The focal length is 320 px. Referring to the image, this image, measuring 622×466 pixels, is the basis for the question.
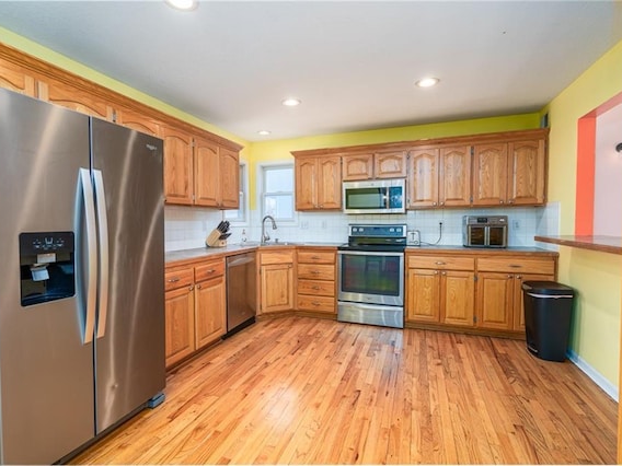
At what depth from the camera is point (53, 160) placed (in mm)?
1403

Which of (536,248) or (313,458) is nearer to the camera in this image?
(313,458)

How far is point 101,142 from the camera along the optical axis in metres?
1.62

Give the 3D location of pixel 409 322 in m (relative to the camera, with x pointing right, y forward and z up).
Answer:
(1.10, 3.64, -1.01)

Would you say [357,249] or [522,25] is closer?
[522,25]

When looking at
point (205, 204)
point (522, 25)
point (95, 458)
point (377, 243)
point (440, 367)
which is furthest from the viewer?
point (377, 243)

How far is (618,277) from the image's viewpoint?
2243mm

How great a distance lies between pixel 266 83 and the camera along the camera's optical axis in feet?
9.02

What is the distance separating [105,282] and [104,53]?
170 cm

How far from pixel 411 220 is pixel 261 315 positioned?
2260 millimetres

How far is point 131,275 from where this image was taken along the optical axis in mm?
1812

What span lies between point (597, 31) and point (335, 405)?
9.64ft

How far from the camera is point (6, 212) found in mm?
1242

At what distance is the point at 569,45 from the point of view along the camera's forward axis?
2255mm

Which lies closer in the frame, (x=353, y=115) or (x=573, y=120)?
(x=573, y=120)

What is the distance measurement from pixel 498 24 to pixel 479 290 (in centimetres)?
240

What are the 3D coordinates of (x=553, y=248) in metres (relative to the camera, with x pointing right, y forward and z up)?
(2.42, 3.28, -0.16)

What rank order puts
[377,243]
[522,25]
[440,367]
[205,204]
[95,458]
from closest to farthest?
1. [95,458]
2. [522,25]
3. [440,367]
4. [205,204]
5. [377,243]

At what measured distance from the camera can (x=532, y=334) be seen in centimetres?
290

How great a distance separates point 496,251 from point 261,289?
2.62 metres

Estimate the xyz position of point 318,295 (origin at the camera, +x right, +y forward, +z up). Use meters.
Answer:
(0.08, 3.96, -0.79)

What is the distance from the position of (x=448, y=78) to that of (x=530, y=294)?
2015 mm

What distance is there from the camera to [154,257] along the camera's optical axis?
1988 millimetres
